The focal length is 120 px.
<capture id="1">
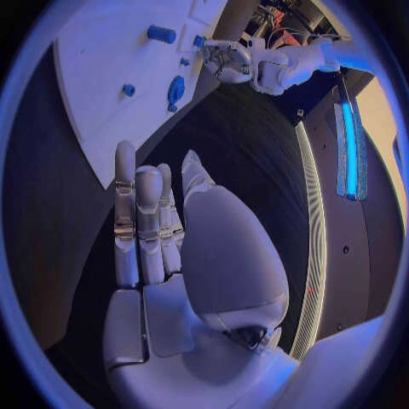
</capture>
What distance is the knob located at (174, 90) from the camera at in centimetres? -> 21.7 cm.
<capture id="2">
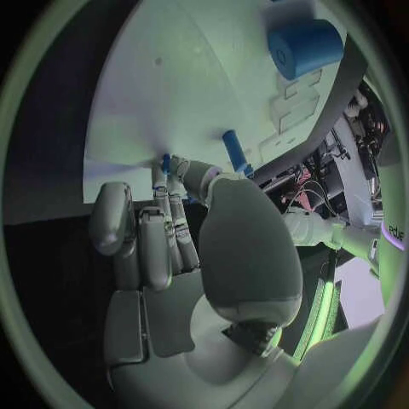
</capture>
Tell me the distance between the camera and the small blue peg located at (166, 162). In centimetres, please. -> 11.4 cm.
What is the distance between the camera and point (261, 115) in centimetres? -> 11.8 cm.
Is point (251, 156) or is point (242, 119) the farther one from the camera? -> Point (251, 156).
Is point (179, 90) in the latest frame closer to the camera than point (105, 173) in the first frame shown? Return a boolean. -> True
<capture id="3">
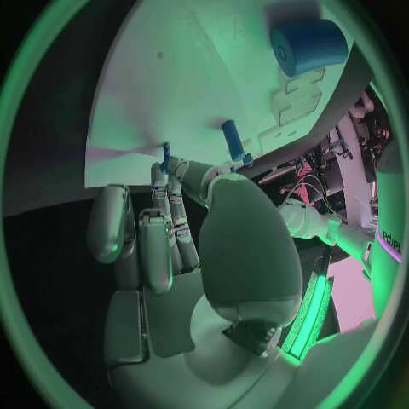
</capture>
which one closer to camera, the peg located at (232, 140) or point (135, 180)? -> The peg located at (232, 140).
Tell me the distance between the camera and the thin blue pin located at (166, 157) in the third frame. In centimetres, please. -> 11.3 cm.
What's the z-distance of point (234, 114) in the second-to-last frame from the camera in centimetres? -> 10.6 cm.
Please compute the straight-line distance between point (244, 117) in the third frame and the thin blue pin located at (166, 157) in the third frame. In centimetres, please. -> 10.9 cm.
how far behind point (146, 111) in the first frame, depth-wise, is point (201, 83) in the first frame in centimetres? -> 16.8 cm.
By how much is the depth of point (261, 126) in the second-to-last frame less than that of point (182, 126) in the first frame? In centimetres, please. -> 25.1 cm.
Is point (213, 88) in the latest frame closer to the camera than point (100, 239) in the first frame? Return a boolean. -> True
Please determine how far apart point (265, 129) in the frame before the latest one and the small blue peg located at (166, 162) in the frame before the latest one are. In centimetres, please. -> 15.3 cm.
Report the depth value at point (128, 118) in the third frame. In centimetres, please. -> 7.2 cm.
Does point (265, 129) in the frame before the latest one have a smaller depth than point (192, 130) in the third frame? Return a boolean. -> False
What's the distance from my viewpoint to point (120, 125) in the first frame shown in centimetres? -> 14.3 cm.
